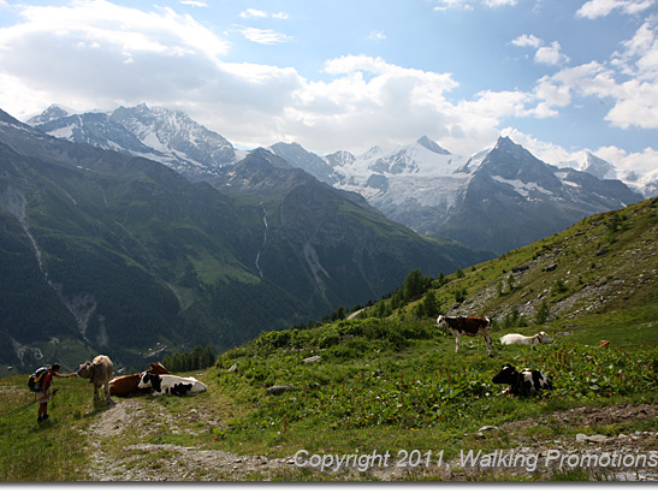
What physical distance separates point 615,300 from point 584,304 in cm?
301

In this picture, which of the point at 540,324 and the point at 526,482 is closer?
the point at 526,482

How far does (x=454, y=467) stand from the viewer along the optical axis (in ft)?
35.4

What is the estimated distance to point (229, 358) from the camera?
3256 cm

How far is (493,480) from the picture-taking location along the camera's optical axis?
392 inches

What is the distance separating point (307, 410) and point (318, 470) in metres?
6.63

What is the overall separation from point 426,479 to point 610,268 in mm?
48449

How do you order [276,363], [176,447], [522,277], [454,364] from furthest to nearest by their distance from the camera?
[522,277]
[276,363]
[454,364]
[176,447]

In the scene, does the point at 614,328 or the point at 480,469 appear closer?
the point at 480,469

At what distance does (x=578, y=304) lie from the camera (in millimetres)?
43042

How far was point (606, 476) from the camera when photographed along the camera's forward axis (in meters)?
9.52

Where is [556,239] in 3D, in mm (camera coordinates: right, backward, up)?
(44814, -77733, 1264)

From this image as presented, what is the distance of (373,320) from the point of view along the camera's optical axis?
32532 mm

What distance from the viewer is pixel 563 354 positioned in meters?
20.0

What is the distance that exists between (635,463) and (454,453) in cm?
436

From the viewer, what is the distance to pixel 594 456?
33.7 feet

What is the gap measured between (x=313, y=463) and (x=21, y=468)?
1065 cm

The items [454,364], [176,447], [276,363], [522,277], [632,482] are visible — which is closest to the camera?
[632,482]

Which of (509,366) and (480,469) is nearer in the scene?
(480,469)

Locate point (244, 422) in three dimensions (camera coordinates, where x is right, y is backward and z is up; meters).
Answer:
(-3.96, -17.93, -8.25)

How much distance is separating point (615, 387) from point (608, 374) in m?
1.19

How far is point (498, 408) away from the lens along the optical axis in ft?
49.3

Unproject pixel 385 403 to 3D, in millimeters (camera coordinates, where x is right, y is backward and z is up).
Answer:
(2448, -16955, -6870)
